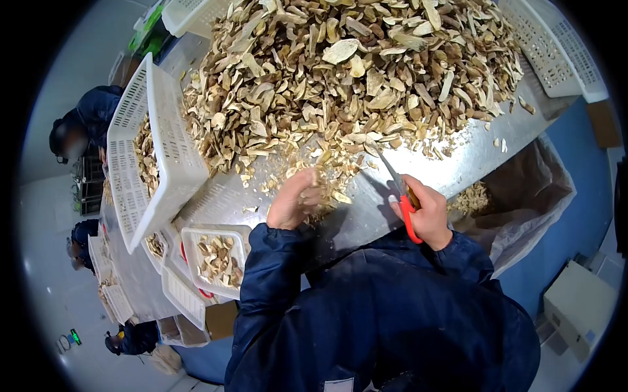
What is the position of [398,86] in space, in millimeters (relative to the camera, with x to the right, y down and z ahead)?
(125, -204, 279)

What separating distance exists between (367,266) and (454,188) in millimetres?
249

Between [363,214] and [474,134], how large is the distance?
12.02 inches

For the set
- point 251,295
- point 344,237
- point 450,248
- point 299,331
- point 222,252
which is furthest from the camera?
point 222,252

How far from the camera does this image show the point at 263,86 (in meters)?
0.297

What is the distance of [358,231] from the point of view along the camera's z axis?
0.409 metres

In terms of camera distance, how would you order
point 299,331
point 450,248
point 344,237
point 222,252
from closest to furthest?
point 299,331, point 450,248, point 344,237, point 222,252

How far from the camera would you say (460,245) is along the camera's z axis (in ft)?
0.950

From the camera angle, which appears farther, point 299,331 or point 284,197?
point 284,197

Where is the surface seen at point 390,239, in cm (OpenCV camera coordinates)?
(14.4, 6.9, 42.4)

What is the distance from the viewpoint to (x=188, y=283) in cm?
58.0

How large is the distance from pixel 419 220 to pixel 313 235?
8.95 inches

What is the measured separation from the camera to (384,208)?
39.1 centimetres

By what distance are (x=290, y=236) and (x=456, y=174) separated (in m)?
0.345

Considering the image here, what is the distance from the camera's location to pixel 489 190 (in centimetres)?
80.0

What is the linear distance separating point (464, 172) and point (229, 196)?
1.801 feet

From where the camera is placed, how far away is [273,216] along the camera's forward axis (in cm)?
33.2

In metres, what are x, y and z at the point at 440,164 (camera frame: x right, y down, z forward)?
(0.231, -0.086, 0.347)

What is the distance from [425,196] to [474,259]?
159mm

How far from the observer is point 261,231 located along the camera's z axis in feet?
1.083

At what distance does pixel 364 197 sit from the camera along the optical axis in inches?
15.56

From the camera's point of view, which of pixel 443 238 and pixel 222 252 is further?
pixel 222 252
